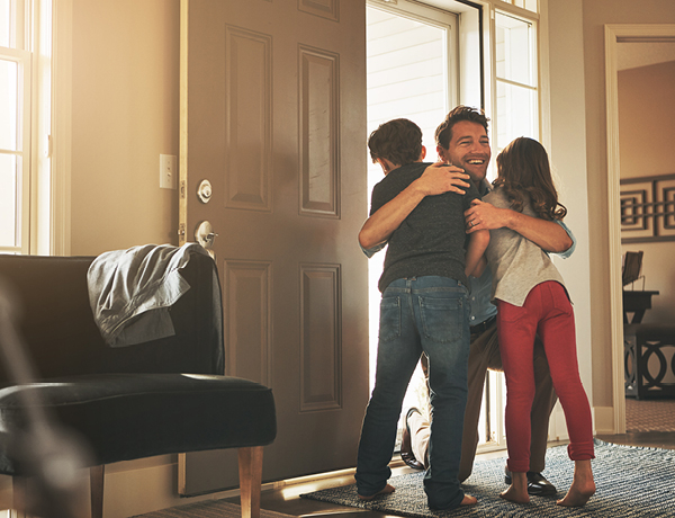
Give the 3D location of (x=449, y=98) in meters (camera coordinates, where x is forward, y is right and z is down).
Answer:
(3.88, 0.61, -0.88)

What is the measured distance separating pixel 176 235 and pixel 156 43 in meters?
0.70

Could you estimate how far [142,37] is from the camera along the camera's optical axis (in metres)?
2.55

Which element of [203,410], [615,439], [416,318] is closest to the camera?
[203,410]

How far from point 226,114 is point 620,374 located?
278 centimetres

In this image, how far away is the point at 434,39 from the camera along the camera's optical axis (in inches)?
153

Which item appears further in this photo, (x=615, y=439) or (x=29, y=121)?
(x=615, y=439)

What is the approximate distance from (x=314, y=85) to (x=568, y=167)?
1.86 meters

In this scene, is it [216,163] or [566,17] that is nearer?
[216,163]

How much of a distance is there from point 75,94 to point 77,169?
10.0 inches

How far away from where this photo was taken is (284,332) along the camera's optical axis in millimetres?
2744

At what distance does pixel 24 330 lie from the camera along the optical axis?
6.61 feet

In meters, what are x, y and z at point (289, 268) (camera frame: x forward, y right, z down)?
(2.77, -0.19, 0.04)

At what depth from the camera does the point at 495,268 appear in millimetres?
2549

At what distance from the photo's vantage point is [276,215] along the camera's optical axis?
2.74 metres

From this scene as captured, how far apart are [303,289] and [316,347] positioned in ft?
0.79

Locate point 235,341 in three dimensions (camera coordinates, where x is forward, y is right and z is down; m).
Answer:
(2.60, -0.37, 0.30)

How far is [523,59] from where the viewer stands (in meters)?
4.02

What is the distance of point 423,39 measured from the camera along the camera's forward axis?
153 inches

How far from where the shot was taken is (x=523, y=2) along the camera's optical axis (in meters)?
4.08

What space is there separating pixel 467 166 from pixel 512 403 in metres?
0.88

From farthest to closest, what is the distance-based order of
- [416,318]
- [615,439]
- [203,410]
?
[615,439] → [416,318] → [203,410]
